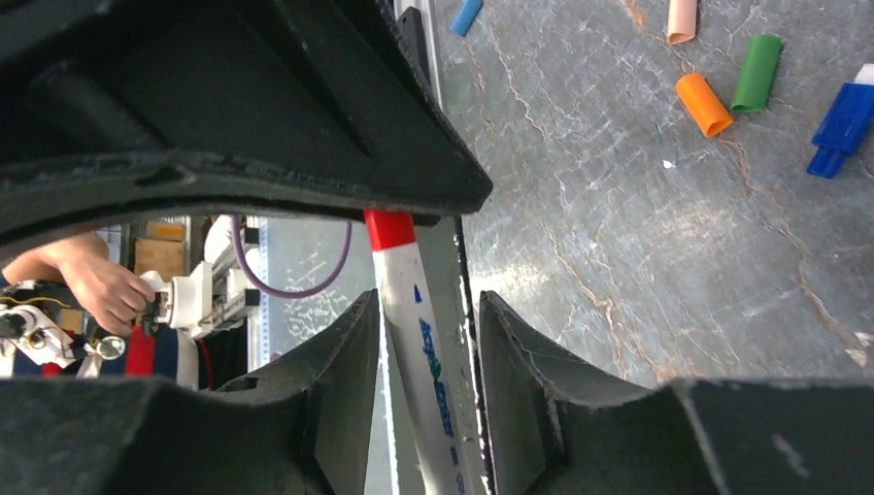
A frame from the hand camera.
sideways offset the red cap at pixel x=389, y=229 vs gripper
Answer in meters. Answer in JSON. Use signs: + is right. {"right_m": -0.010}
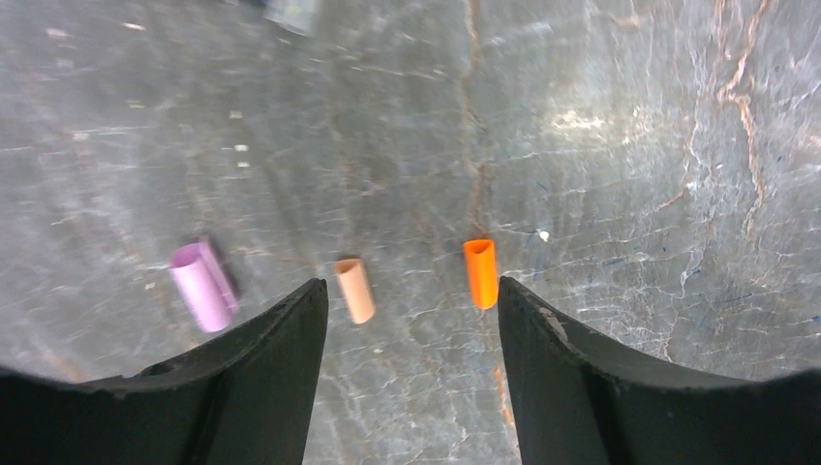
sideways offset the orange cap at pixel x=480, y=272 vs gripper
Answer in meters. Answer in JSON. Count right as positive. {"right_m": 0.030}
